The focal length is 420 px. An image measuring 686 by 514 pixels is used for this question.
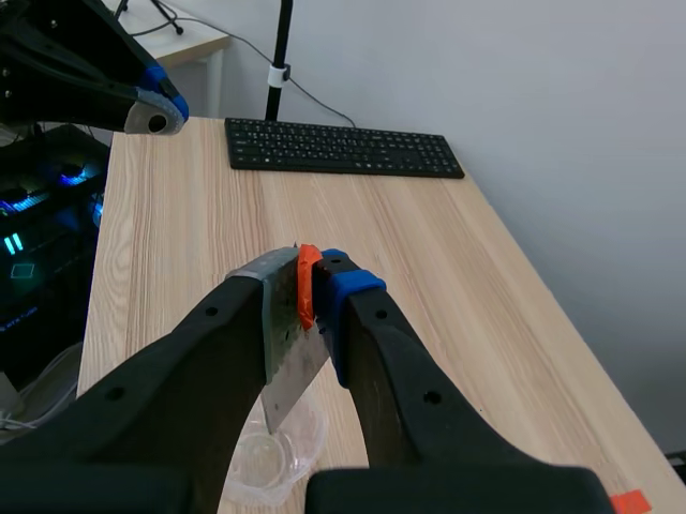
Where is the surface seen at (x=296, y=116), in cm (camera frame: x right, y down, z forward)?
(-12.3, -32.0, 96.7)

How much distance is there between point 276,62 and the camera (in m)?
0.689

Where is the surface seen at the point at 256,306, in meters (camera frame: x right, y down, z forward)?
(-0.022, 0.012, 0.098)

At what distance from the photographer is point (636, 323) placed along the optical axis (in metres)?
0.873

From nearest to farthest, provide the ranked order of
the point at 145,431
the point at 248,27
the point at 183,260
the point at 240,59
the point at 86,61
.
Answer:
the point at 145,431
the point at 86,61
the point at 183,260
the point at 248,27
the point at 240,59

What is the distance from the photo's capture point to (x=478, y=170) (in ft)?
2.754

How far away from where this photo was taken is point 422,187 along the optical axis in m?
0.712

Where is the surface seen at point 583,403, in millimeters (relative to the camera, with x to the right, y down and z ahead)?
(280, 178, 495)

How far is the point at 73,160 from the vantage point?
873 millimetres

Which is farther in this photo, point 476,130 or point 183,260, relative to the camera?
point 476,130

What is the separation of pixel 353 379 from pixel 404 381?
32mm

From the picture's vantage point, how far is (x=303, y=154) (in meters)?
0.664

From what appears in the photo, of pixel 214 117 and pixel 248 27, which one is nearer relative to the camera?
pixel 248 27

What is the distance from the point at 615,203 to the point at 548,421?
1.597 feet

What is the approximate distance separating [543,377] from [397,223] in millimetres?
286

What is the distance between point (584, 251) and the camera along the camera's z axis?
83.9cm

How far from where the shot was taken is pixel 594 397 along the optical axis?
0.504m

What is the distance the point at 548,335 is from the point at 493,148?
0.399 metres

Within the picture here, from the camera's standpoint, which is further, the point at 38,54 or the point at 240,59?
the point at 240,59

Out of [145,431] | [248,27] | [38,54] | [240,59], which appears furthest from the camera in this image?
[240,59]

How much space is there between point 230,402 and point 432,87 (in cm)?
80.7

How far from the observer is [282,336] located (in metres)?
0.117

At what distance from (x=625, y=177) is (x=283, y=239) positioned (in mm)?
610
